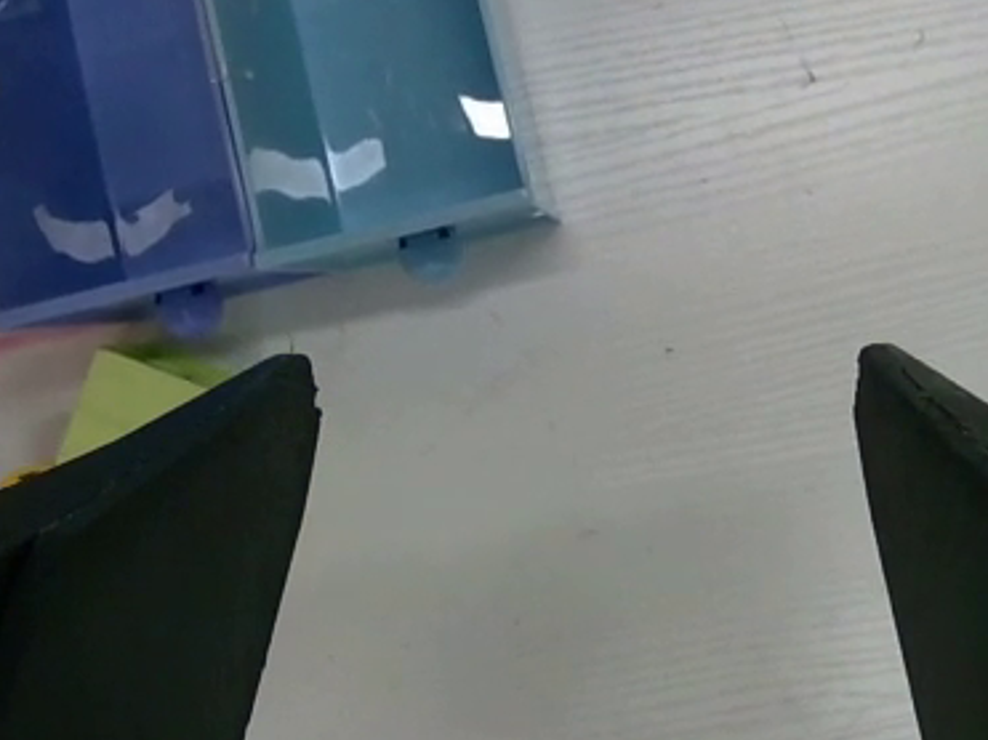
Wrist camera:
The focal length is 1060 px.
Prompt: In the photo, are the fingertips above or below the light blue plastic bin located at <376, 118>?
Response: below

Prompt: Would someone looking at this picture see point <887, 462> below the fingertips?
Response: yes

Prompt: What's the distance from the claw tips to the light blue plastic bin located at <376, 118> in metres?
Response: 0.216 m

